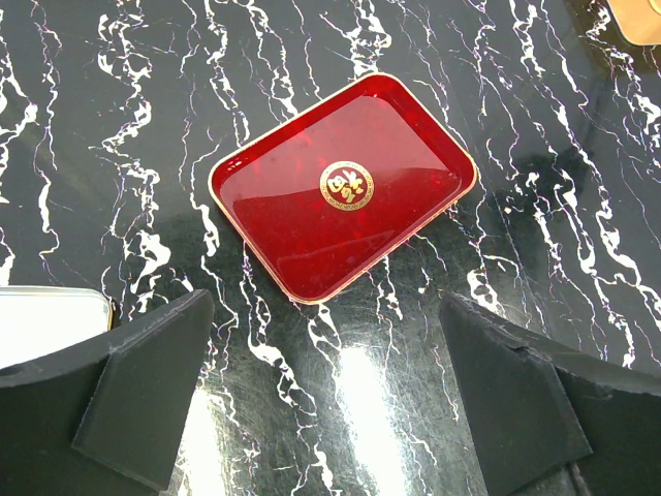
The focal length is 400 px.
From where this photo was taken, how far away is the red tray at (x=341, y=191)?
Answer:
40.9 centimeters
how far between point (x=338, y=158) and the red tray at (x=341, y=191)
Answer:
3.8 centimeters
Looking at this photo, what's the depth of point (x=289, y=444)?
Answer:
33.7 centimeters
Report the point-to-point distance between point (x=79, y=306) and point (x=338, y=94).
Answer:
32.2 centimeters
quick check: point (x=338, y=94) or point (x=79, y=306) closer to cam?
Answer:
point (x=79, y=306)
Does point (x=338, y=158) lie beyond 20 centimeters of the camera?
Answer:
yes
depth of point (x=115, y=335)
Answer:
9.5 centimeters
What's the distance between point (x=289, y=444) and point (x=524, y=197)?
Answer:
34.6 centimeters
